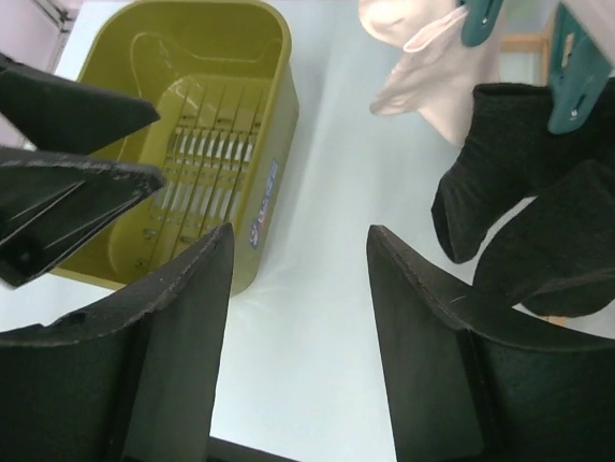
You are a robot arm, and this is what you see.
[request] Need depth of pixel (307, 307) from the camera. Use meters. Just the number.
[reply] 0.576
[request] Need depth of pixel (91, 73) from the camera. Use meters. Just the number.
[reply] 0.519
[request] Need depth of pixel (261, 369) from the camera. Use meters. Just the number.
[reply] 0.562
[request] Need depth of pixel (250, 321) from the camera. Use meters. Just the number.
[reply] 0.584
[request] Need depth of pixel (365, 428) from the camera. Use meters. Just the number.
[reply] 0.519
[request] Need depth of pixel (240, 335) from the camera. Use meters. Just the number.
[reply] 0.580
